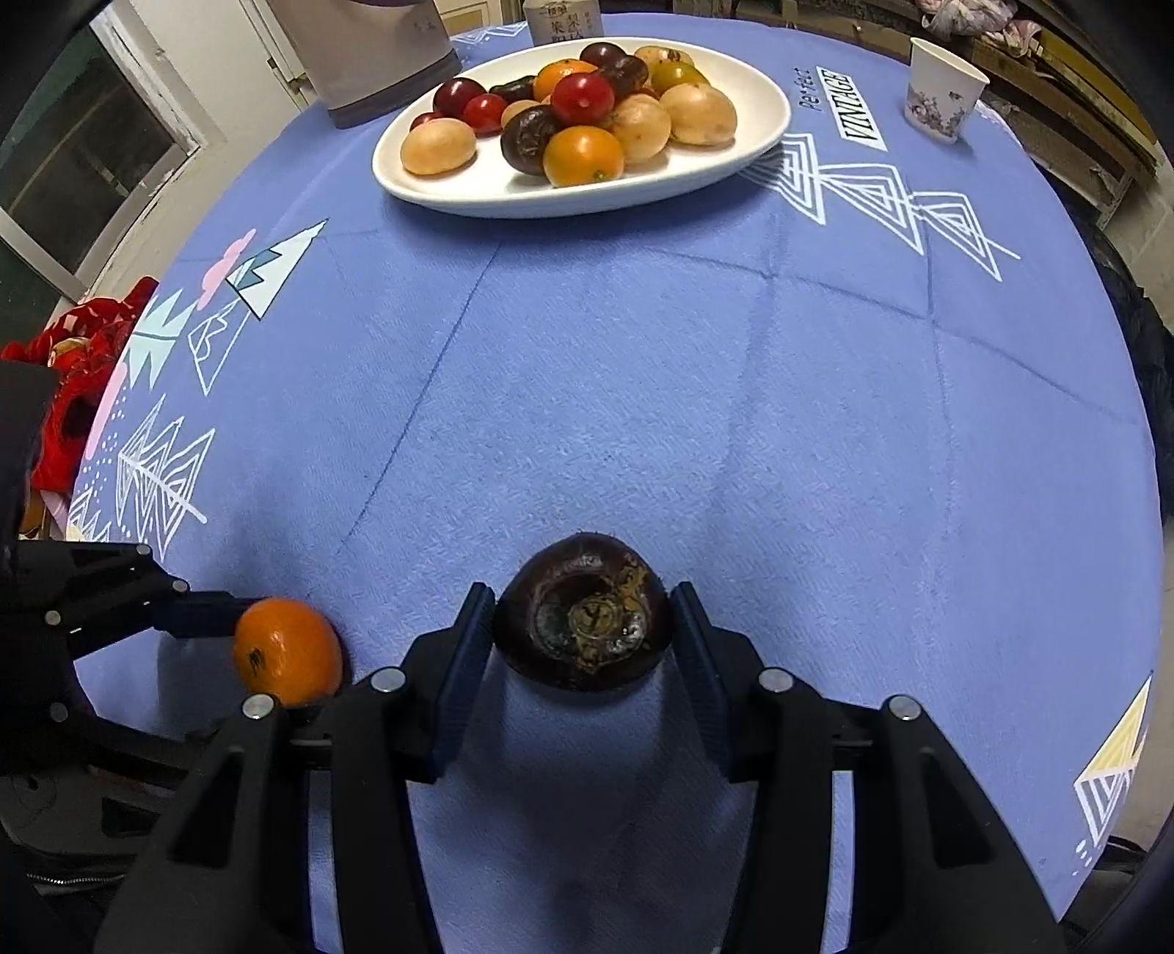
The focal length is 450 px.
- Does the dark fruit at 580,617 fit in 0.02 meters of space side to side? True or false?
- False
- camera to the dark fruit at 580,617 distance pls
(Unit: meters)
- From the lens, the dark fruit at 580,617 is about 0.110 meters away.
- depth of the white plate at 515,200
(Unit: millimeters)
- The white plate at 515,200 sits 160 millimeters from the camera.
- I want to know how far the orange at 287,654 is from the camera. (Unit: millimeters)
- From the viewpoint of this photo, the orange at 287,654 is 123 millimeters away.
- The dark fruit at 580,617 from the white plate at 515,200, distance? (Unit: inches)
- A string stretched from the dark fruit at 580,617 to the white plate at 515,200 would measure 6.4 inches.
